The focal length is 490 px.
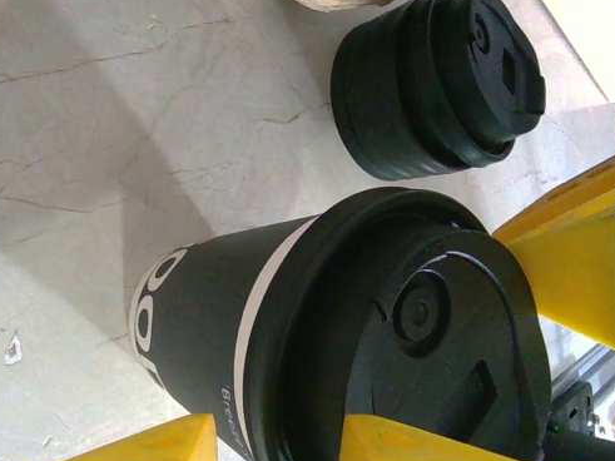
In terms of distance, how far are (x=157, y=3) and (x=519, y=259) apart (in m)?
0.17

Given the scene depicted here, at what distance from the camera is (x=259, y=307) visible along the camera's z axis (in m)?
0.10

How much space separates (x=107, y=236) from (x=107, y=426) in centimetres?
7.3

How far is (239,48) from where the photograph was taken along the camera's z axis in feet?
0.74

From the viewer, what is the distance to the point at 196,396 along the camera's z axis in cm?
13.1

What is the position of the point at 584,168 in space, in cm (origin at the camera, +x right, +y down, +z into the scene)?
(26.0, -5.8, 48.0)

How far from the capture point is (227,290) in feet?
0.40

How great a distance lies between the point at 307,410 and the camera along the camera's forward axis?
3.73 inches

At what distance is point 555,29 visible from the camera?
0.44 meters

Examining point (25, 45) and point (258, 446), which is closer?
point (258, 446)

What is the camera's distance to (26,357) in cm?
16.2

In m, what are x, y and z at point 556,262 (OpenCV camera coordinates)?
(0.060, 0.008, 0.122)

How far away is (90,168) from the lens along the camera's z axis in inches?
7.04

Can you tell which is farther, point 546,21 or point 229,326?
point 546,21

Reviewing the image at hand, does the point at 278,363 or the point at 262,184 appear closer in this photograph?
the point at 278,363

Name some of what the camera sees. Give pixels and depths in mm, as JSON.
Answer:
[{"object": "black lid", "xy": [421, 330], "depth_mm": 108}]

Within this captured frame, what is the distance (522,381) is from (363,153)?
0.16 meters

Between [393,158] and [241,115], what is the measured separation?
8.1 centimetres
